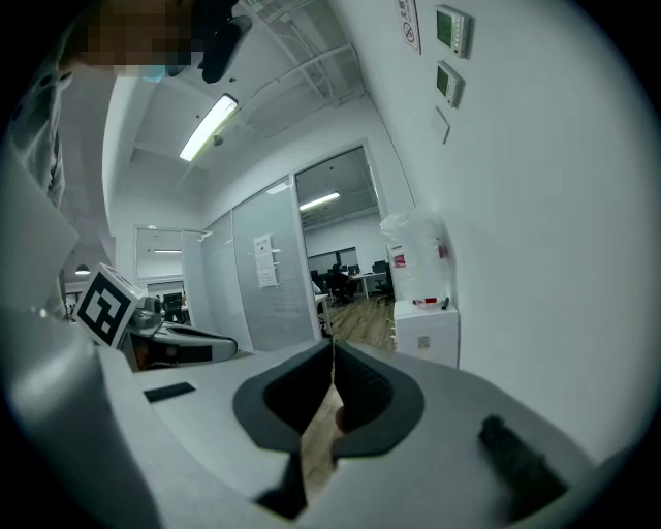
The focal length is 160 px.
depth check: point (261, 254) beyond point (428, 142)? Format: JSON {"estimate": true}
Camera distance of point (357, 197) (meters)? Format: JSON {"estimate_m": 3.93}
Give the 3D distance separating point (295, 138) and point (321, 156). Measure in meters. Format: JSON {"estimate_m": 0.58}
Which is nearer in depth, point (212, 359) or point (295, 138)? Format: JSON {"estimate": "point (212, 359)"}
Is point (321, 156) or is point (243, 276) the farther one from the camera? Format: JSON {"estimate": "point (243, 276)"}
What is the distance between point (428, 142) and point (212, 359), measured point to point (meters)? Format: JSON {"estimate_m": 0.86}
